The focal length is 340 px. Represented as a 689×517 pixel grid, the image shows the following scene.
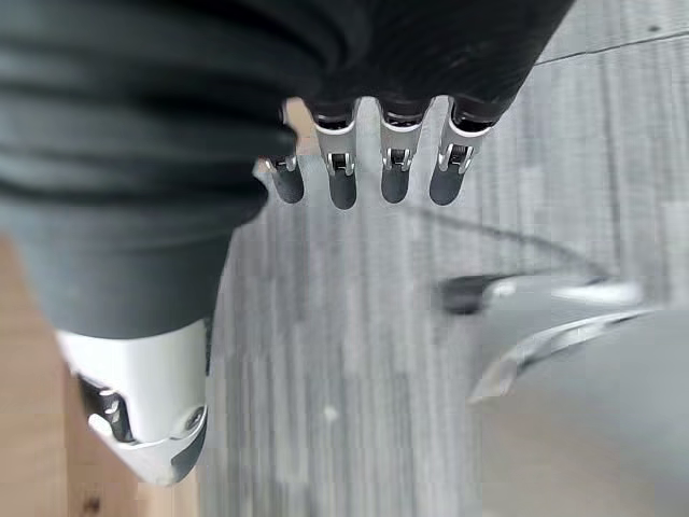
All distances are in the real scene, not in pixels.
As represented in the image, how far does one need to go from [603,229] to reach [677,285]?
5.17 inches

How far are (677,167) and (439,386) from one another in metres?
0.511

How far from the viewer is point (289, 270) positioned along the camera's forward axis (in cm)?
72.4

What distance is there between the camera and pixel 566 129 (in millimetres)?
564

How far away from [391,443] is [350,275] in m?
0.331

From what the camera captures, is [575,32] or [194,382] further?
[575,32]

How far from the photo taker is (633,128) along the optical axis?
0.533 m

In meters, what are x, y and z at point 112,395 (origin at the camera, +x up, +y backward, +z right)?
(-0.022, -0.063, -0.040)

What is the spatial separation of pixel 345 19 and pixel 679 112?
0.748 metres

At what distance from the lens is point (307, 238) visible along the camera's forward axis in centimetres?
71.2

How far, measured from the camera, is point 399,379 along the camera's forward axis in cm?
64.3

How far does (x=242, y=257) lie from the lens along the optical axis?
2.503 feet

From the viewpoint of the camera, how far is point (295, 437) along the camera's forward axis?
71.0 cm

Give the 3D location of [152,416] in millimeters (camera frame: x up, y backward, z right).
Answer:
(-29, -69, -36)

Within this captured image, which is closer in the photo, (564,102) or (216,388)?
(564,102)

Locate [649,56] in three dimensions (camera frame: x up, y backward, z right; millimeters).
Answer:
(349, -524, 512)

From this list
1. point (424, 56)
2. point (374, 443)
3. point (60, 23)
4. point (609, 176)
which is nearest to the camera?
point (60, 23)

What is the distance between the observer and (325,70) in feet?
0.200

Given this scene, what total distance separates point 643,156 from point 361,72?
68.6 cm

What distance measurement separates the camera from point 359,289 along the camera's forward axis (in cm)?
67.3

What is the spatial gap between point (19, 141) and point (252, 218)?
0.036 metres

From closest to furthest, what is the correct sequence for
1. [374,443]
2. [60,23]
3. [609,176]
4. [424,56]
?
[60,23] → [424,56] → [609,176] → [374,443]
